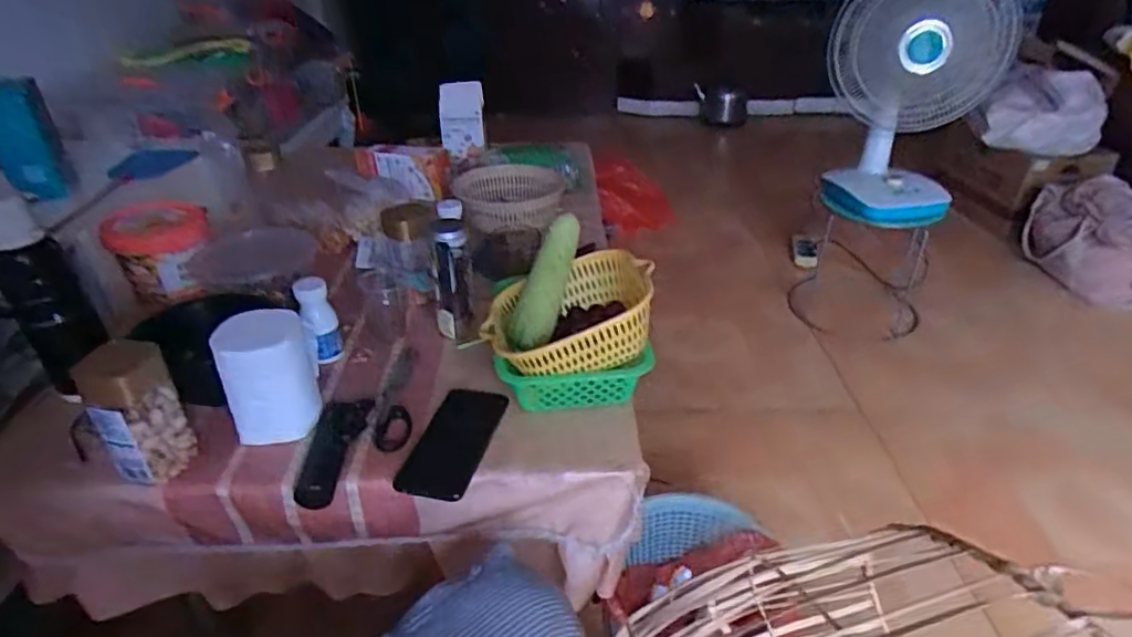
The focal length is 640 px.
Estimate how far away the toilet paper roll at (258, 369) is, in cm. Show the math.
Opposite edges: (250, 310), (290, 442)
Real size across the line of sight ≈ 15.4 cm
Size in pixels = √((290 - 250)² + (442 - 310)²) = 138 px
Depth = focal length × real size / size in pixels = 640 × 15.4 / 138 = 71.4 cm
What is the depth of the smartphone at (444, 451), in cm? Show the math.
Opposite edges: (478, 390), (424, 498)
Real size across the line of sight ≈ 13.4 cm
Size in pixels = √((478 - 424)² + (498 - 390)²) = 121 px
Depth = focal length × real size / size in pixels = 640 × 13.4 / 121 = 70.9 cm
